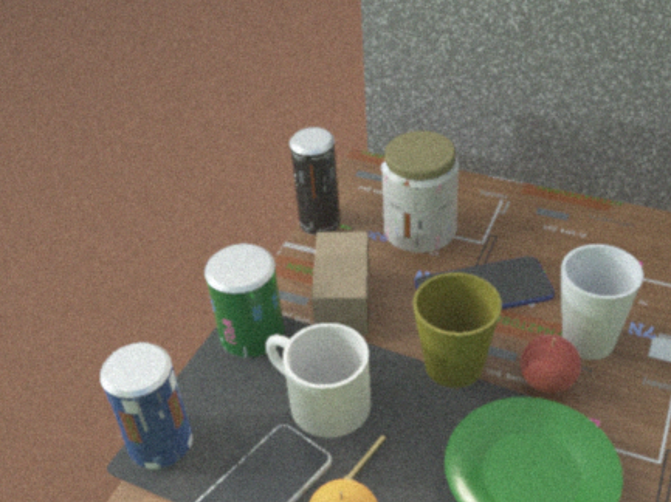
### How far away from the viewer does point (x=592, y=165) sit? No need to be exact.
approx. 123 centimetres

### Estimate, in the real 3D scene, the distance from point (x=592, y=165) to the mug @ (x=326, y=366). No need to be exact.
approx. 52 centimetres

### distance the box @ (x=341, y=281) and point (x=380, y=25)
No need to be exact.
approx. 42 centimetres

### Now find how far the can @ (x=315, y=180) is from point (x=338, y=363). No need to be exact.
approx. 24 centimetres

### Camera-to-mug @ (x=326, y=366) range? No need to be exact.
approx. 94 centimetres

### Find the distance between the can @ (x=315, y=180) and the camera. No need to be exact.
approx. 106 centimetres

